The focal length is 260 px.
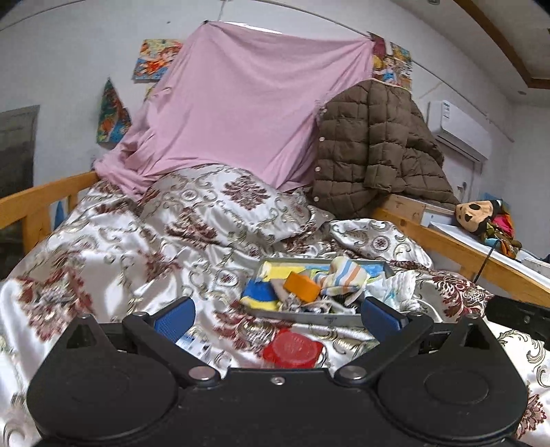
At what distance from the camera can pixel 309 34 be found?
3.886 ft

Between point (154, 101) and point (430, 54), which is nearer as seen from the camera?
point (154, 101)

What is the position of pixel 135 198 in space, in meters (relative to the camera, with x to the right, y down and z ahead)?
(-0.567, -0.150, 0.896)

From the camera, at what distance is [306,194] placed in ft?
4.36

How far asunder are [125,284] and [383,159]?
3.136 ft

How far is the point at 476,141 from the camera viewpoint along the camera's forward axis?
5.144ft

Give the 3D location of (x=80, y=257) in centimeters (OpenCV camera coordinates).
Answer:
(-34.0, 3.7, 34.4)

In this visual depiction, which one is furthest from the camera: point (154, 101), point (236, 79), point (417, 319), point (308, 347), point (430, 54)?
point (430, 54)

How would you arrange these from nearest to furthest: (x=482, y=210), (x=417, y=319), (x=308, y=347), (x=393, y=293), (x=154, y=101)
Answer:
(x=417, y=319) < (x=308, y=347) < (x=393, y=293) < (x=482, y=210) < (x=154, y=101)

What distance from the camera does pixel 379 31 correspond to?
4.124 ft

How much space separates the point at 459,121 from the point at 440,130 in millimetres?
251

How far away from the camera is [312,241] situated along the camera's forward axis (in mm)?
995

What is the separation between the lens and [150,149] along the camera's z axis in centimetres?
92.1

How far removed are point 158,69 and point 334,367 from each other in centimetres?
151.1

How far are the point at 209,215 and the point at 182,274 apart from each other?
266 millimetres

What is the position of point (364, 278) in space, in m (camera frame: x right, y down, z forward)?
(0.188, 0.094, 0.542)

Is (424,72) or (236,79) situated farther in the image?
(424,72)

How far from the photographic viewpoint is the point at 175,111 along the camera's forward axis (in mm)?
1073

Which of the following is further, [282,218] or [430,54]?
[430,54]

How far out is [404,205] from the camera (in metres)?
0.91

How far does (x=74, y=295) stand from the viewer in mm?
279

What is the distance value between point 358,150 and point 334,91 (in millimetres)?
557

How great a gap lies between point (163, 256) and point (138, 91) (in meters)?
1.05
